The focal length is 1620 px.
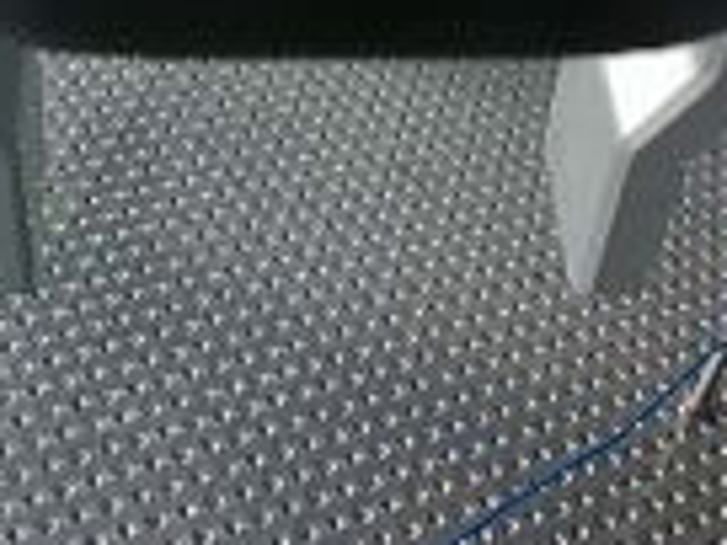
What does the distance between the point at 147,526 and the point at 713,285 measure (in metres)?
0.364

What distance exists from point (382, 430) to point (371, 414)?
1.0cm

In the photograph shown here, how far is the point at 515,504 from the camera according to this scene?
71.4 cm

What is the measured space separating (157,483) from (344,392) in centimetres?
11.0

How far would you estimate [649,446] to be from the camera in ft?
2.523

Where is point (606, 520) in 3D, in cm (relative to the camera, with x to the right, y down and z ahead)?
(10.3, 10.7, 72.3)

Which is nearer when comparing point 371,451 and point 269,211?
point 371,451

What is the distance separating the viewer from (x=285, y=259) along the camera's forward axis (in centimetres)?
80.9

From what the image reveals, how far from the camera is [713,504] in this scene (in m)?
0.747

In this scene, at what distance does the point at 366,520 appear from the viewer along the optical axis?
0.686 meters

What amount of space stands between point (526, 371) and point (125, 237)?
0.203 metres

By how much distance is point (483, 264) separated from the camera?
0.846m

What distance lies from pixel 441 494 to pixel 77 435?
15.8 cm

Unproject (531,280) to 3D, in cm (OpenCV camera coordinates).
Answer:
(8.5, 0.4, 84.5)

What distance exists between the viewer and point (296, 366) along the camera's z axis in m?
0.750

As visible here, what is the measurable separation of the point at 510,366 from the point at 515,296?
0.055m

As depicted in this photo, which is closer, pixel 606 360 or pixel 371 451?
pixel 371 451

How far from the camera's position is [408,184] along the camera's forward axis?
34.81 inches

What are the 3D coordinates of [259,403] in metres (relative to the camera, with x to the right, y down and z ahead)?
(-0.046, 0.058, 0.725)

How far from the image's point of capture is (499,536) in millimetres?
700
